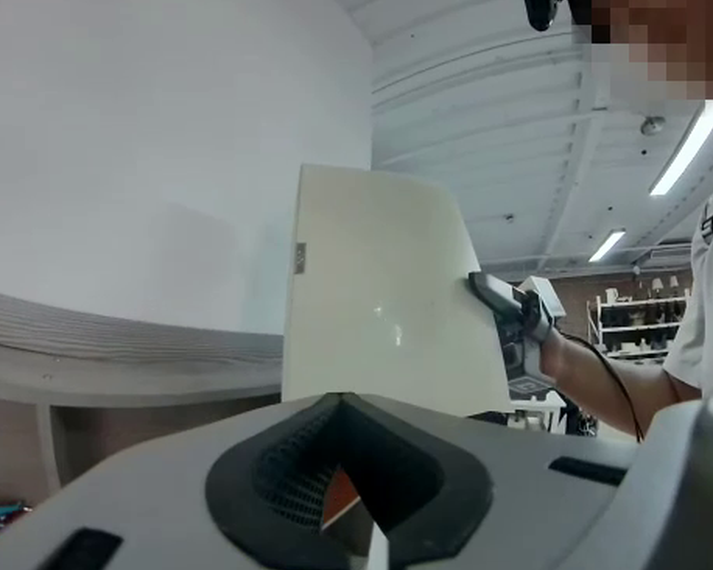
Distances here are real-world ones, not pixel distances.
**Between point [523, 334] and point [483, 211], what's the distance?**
317.2 cm

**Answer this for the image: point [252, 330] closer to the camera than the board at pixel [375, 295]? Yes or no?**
no

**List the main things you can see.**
A cream panel, a white wall, a grey-edged shelf, gripper jaws, a person's arm, a hand-held gripper, ceiling lights, and white shelves with items on them.

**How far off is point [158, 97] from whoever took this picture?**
22.6 cm

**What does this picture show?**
A wrist or gripper camera looks up past its dark-tipped jaws at a cream-coloured panel standing by a grey-edged shelf, while a person at the right holds a grey gripper device against the panel in a room with a white ceiling.

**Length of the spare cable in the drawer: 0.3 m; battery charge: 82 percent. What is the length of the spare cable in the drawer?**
0.3 m

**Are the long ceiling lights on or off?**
They are on.

